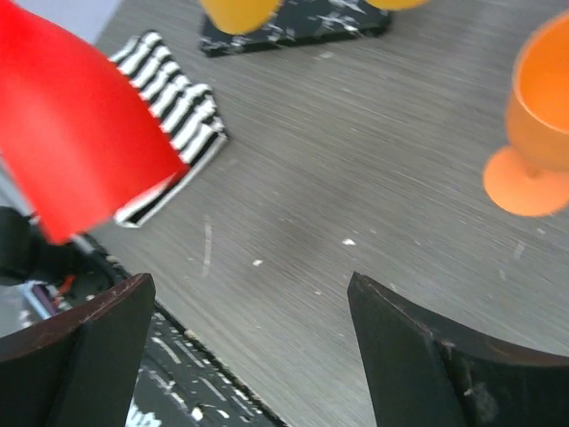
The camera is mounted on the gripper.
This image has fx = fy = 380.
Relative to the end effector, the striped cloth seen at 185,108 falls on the left.
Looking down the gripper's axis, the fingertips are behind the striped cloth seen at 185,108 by thirty-nine centimetres.
